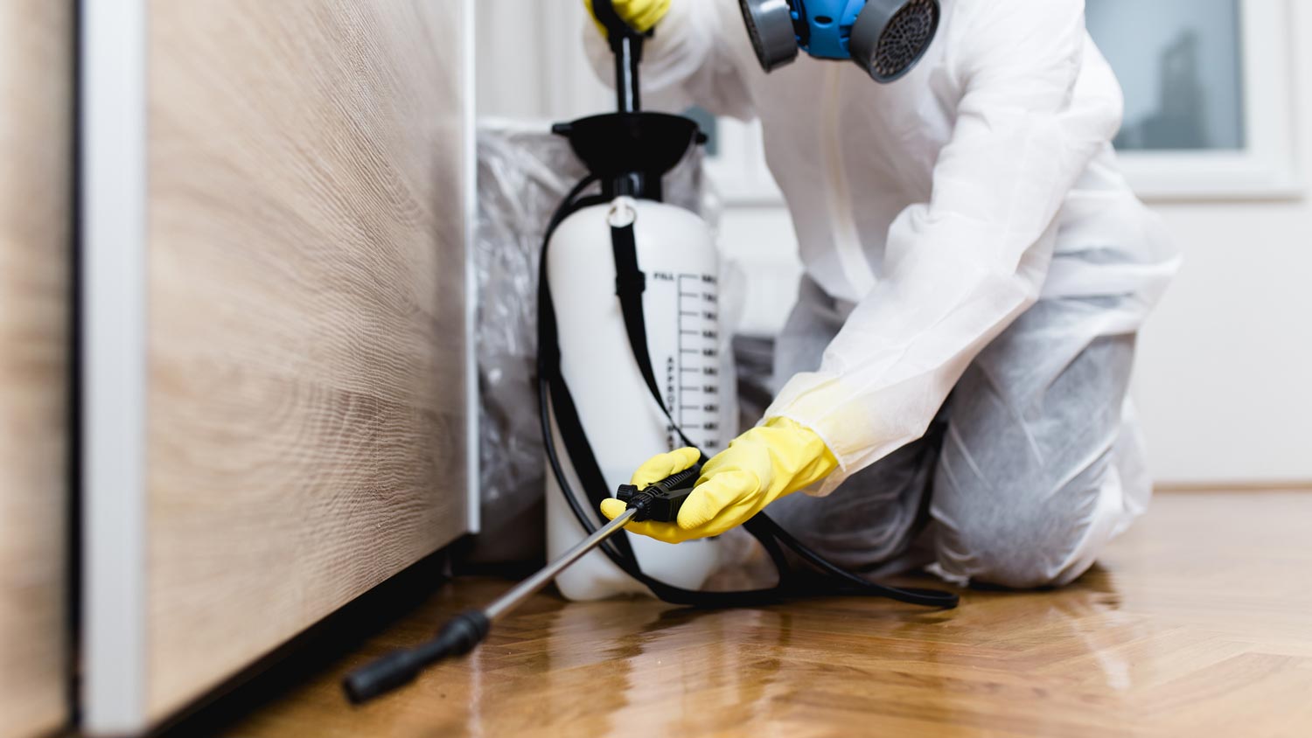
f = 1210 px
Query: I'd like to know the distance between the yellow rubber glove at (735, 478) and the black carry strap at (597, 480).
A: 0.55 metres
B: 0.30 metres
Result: B: 0.30 metres
